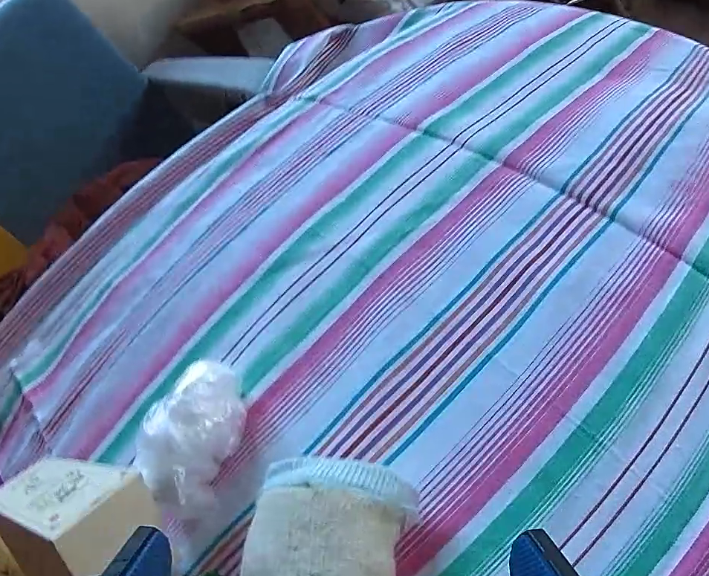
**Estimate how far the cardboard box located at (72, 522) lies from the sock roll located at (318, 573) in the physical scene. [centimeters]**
Estimated: 9.4 centimeters.

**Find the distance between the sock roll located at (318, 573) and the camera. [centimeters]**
Looks like 11.3 centimeters.

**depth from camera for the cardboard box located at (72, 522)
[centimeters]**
12.6 centimeters from the camera.

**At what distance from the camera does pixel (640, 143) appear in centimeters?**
Estimated at 22.0 centimeters.

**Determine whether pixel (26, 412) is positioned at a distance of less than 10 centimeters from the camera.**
No.

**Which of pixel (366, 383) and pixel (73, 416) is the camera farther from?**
Pixel (73, 416) is more distant.

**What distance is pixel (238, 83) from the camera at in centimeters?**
I'd say 49.6 centimeters.

